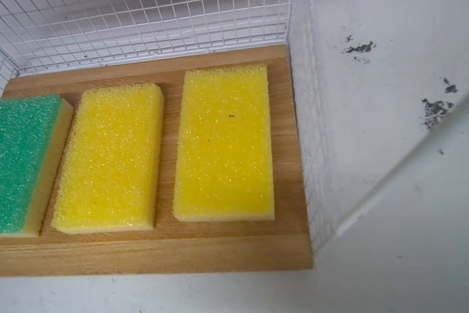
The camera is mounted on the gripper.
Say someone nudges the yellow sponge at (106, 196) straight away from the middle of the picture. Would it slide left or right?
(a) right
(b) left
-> b
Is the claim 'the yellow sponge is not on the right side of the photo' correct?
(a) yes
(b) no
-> a
